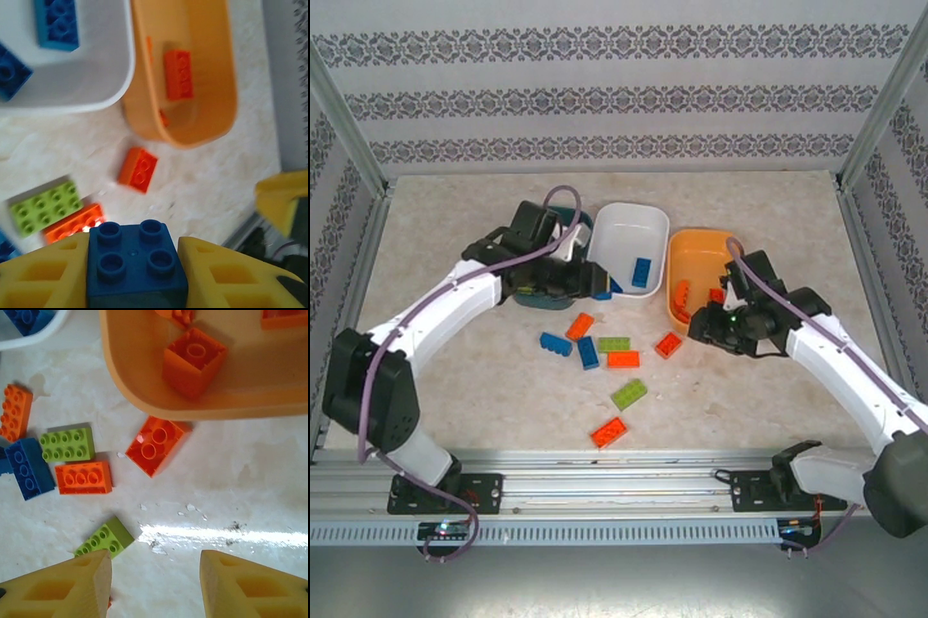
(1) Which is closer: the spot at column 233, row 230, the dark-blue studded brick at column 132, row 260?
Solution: dark-blue studded brick at column 132, row 260
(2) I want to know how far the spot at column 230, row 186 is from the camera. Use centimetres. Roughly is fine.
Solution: 48
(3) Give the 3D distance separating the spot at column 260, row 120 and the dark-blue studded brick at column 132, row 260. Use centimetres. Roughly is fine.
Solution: 54
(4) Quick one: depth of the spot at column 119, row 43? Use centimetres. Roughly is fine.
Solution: 23
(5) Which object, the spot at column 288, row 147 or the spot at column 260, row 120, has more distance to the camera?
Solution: spot at column 288, row 147
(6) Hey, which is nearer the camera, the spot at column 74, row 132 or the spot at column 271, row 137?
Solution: spot at column 74, row 132
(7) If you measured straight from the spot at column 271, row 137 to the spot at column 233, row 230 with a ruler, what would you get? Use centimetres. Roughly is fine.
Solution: 24
